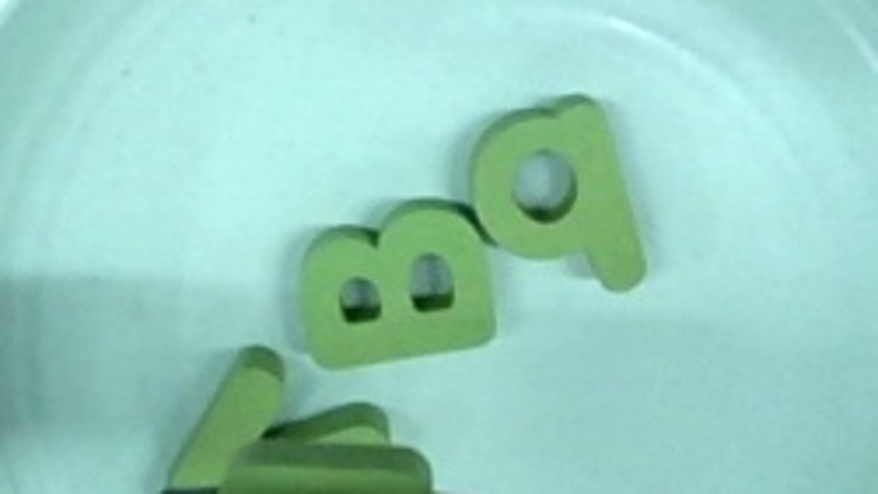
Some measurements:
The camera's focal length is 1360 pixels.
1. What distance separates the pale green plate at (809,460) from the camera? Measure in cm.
Depth: 23.6 cm.
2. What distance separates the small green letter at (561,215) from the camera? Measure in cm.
Depth: 21.7 cm.
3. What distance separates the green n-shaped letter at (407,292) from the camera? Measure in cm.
Depth: 21.9 cm.
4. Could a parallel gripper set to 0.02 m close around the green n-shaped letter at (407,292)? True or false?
false
